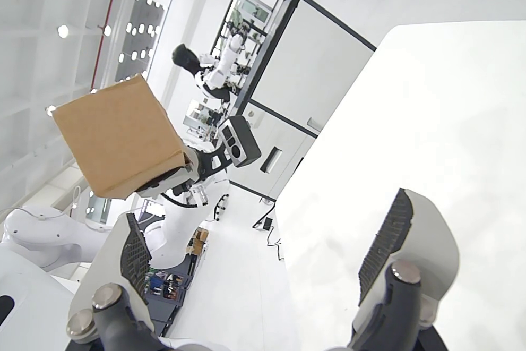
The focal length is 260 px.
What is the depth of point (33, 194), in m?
5.735
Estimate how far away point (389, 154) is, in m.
0.447
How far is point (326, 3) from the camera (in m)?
3.647
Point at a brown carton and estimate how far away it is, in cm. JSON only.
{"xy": [121, 137], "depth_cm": 22.2}
